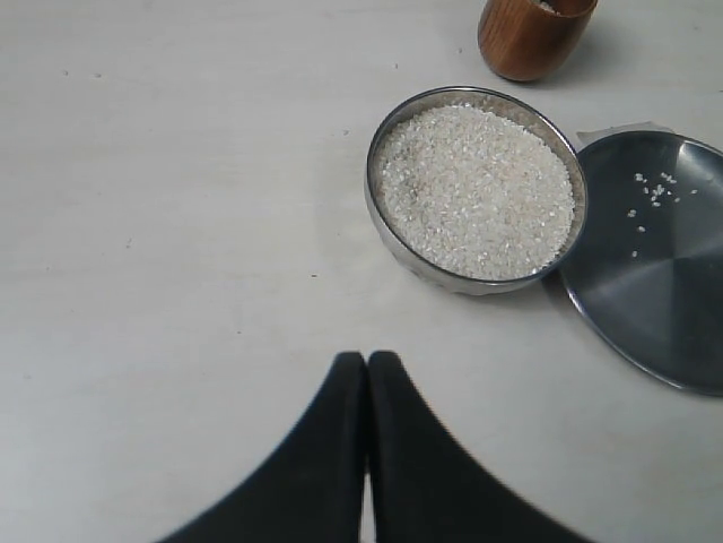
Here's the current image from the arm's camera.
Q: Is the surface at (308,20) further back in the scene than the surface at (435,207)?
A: Yes.
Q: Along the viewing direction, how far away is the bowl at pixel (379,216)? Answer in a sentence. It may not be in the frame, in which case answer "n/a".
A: Seen from the camera, the bowl at pixel (379,216) lies at a depth of 31.7 centimetres.
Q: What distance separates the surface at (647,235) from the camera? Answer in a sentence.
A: The distance from the camera to the surface at (647,235) comes out to 40.3 centimetres.
